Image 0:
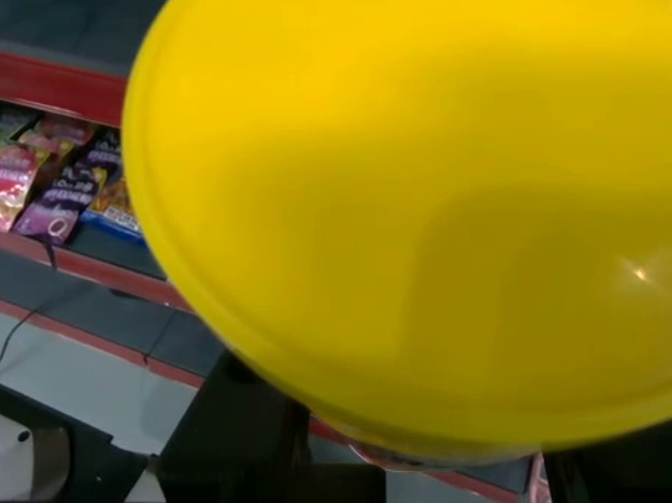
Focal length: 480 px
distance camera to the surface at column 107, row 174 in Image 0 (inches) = 35.4
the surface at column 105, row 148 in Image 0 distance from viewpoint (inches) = 37.3
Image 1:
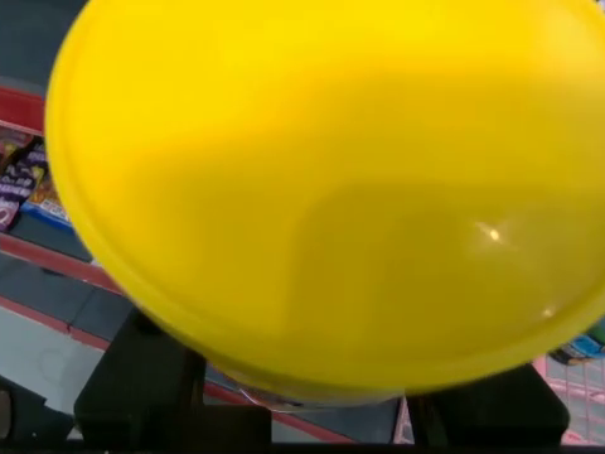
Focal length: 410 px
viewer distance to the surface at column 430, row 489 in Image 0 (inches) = 41.6
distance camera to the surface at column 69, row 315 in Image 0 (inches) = 49.1
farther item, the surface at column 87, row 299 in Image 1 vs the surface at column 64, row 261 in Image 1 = surface at column 87, row 299 in Image 1
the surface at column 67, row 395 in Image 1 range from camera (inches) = 42.7
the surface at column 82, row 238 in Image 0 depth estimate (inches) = 33.5
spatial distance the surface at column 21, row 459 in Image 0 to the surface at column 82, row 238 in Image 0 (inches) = 22.2
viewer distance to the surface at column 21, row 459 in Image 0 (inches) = 13.9
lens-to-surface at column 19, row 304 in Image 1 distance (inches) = 43.6
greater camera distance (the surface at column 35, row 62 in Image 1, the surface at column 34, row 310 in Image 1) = surface at column 34, row 310 in Image 1
